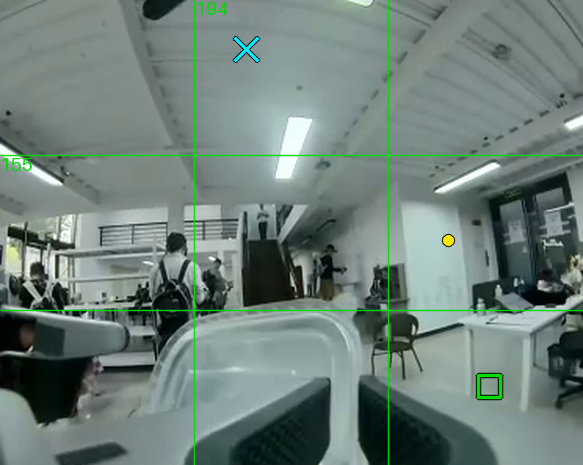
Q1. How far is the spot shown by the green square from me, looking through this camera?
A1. about 1.36 meters

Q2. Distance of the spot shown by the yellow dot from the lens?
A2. about 3.69 meters

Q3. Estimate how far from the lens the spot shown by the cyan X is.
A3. about 1.61 meters

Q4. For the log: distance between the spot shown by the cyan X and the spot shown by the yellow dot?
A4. about 4.11 meters

